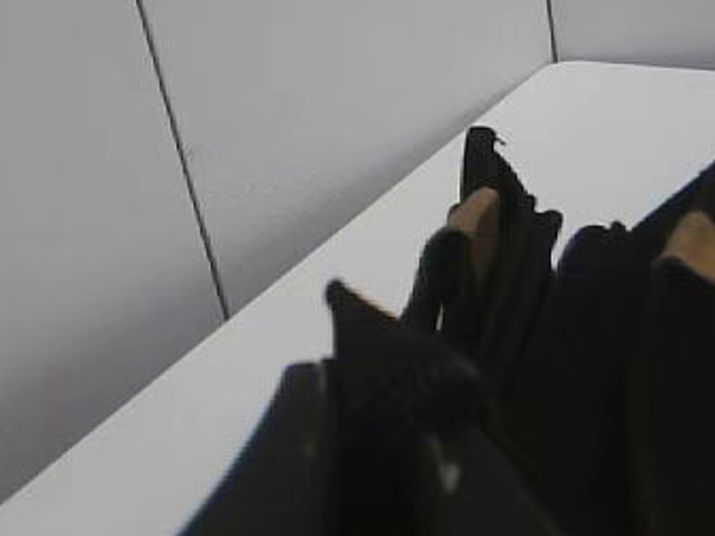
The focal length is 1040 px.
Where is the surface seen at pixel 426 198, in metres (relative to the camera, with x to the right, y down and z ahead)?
(0.042, -0.042, 0.634)

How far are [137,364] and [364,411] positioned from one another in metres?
0.54

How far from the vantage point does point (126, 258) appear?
0.60 m

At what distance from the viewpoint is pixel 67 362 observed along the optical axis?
58.7 centimetres

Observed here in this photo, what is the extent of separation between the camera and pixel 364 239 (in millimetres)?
607

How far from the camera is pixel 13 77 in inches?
20.32

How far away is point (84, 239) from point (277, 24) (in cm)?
17.7

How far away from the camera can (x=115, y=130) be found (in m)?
0.57

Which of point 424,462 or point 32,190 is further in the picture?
point 32,190

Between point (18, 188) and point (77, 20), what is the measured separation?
0.09 m

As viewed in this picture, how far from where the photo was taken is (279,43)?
638mm

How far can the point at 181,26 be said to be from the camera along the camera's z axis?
22.81 inches

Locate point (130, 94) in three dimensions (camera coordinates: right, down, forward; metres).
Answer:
(-0.125, -0.096, 0.570)

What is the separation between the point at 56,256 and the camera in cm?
56.4

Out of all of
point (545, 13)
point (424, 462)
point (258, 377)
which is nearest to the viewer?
point (424, 462)

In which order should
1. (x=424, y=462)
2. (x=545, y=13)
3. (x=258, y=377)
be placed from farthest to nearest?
(x=545, y=13) → (x=258, y=377) → (x=424, y=462)

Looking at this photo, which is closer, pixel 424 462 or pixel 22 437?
pixel 424 462

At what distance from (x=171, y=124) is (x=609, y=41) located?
1.168 feet

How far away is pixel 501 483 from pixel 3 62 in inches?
18.59

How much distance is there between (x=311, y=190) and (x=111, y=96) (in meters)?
0.17

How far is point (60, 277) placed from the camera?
1.869 ft

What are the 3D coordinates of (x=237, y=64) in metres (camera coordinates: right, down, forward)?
(-0.072, -0.122, 0.617)
